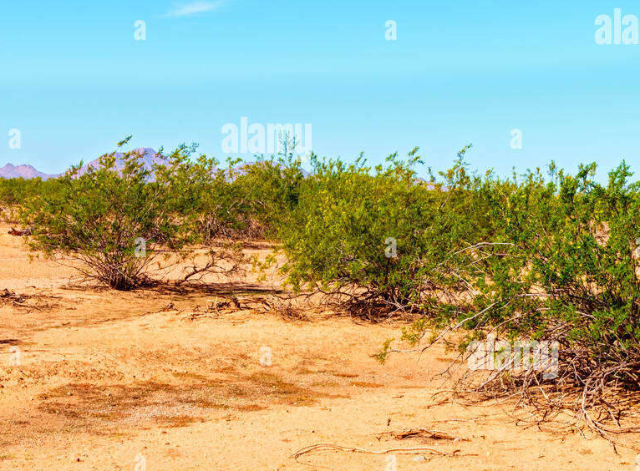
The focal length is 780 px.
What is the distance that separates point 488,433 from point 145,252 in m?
11.7

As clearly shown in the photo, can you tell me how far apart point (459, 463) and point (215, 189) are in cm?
1490

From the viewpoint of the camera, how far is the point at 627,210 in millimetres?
7862

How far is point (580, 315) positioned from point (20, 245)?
851 inches

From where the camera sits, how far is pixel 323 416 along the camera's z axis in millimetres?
8564

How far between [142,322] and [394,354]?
449 cm

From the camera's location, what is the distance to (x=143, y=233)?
703 inches

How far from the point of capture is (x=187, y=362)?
11.3 metres

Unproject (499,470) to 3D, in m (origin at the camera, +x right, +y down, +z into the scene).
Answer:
(1.40, 1.85, 6.41)

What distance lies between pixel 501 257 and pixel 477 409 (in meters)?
1.65

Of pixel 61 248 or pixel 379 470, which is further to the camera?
pixel 61 248

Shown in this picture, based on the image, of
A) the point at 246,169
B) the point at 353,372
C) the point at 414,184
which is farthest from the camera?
the point at 246,169

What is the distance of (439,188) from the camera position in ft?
53.3

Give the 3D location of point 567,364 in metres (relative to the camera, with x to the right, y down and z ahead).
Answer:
(2.58, 1.34, 8.48)

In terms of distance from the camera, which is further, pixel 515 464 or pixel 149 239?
pixel 149 239

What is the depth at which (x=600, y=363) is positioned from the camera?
8207 mm

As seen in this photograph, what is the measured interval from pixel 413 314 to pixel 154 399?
6915 mm

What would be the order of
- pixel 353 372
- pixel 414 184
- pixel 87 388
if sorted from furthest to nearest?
pixel 414 184, pixel 353 372, pixel 87 388

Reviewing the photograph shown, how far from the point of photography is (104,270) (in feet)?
58.8

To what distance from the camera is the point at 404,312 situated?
15.0m

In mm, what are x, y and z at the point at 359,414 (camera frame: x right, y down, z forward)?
(413, 1911, 8549)

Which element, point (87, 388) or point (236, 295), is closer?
point (87, 388)

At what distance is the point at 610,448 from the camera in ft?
23.0
